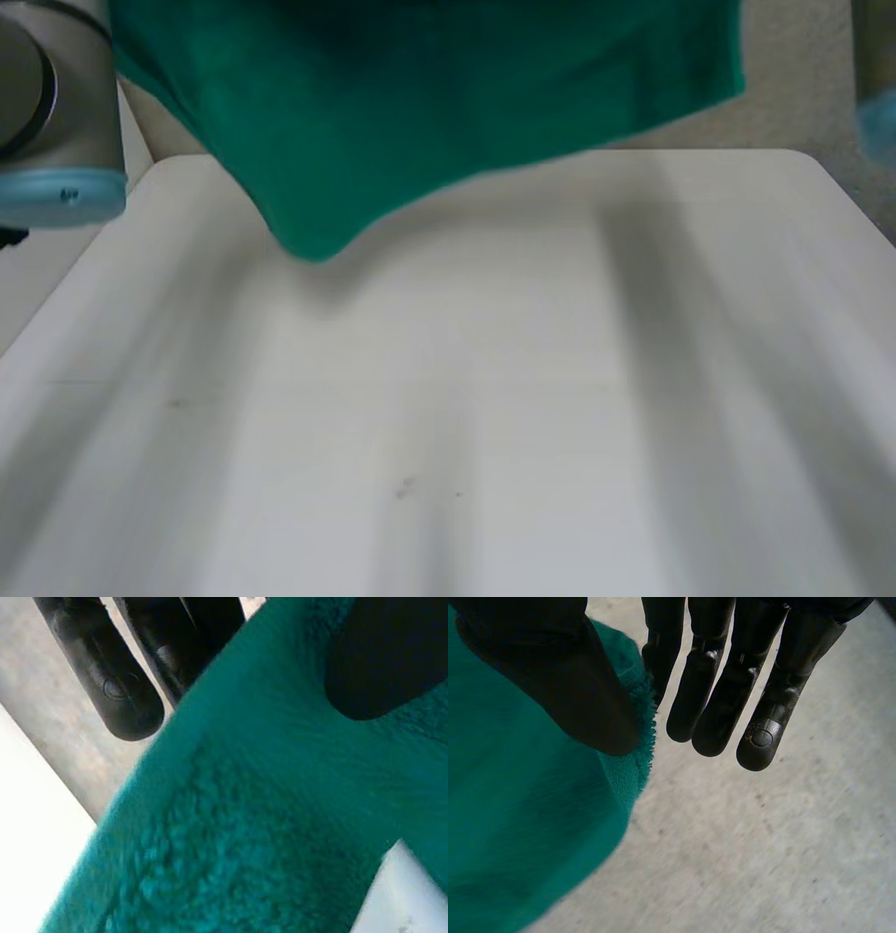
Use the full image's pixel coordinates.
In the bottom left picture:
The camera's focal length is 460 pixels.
The spot at 30,914 appears at a camera distance of 0.64 m.
The distance from the camera to the spot at 60,866 comes out to 0.69 m.
The spot at 92,732 lies at roughly 0.78 m from the camera.
Looking through the camera, the spot at 43,841 is about 0.70 m away.
The actual distance between the spot at 43,841 and the spot at 92,732 is close to 0.19 m.
In the real scene, the spot at 30,914 and the spot at 60,866 are separated by 0.08 m, point to point.
